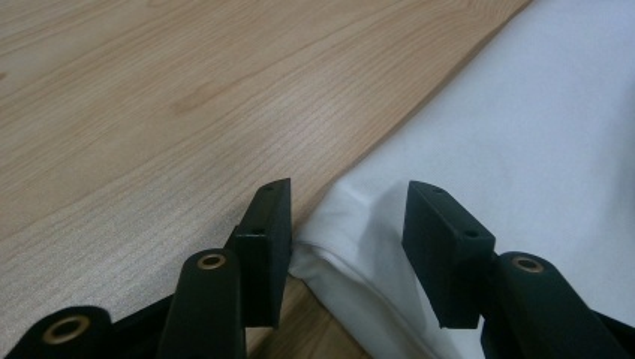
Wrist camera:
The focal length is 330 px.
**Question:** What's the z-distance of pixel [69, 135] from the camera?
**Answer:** 11.4 cm

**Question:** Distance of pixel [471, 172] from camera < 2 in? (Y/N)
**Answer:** N

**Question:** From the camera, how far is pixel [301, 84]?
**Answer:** 14.3 cm

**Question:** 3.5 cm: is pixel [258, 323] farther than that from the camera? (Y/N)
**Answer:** Y

